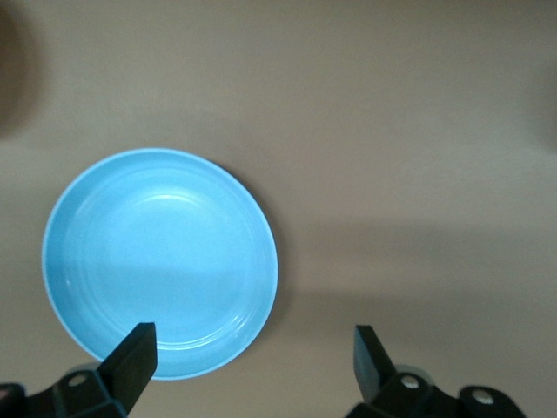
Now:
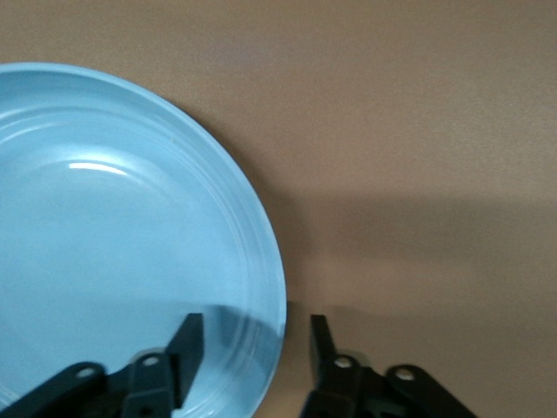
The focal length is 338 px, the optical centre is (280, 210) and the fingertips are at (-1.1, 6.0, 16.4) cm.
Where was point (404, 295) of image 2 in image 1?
[350, 281]
